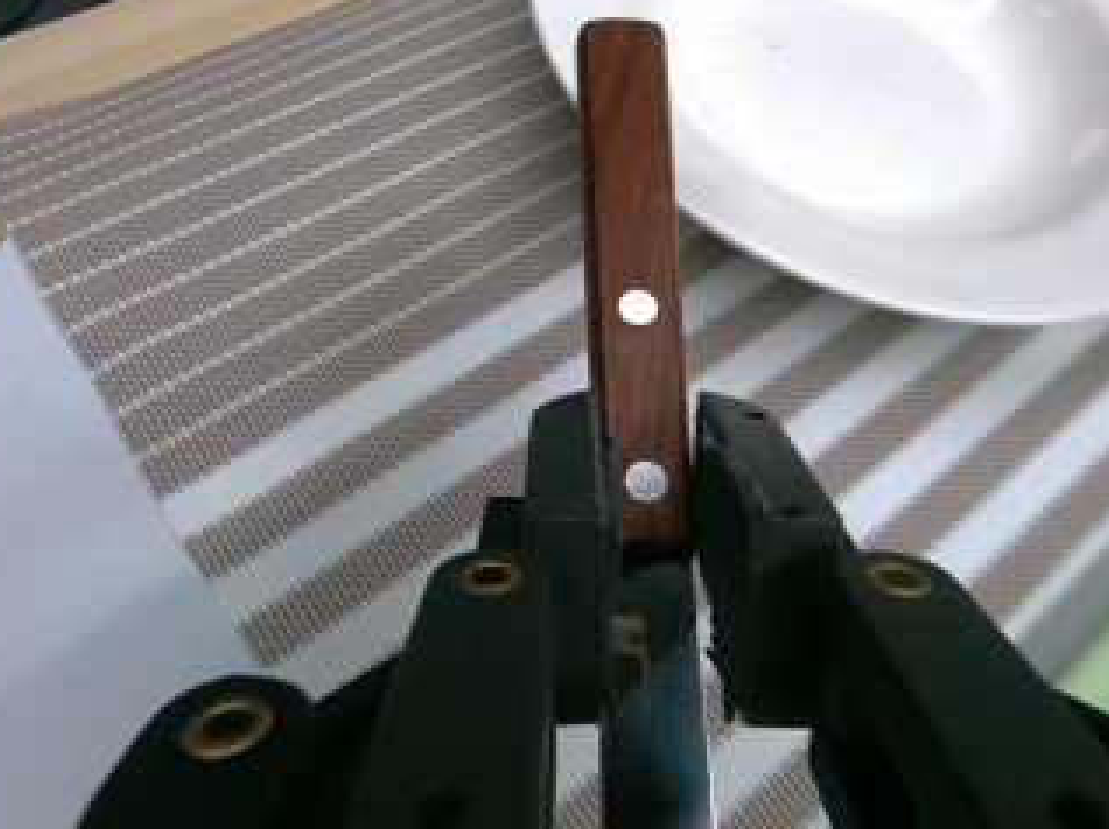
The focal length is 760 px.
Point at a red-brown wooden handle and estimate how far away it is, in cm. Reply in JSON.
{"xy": [620, 50], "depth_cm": 11.8}
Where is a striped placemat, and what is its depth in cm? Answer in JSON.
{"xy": [295, 211], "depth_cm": 20.2}
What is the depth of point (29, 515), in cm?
16.4
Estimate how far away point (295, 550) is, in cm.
16.7
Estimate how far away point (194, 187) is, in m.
0.202
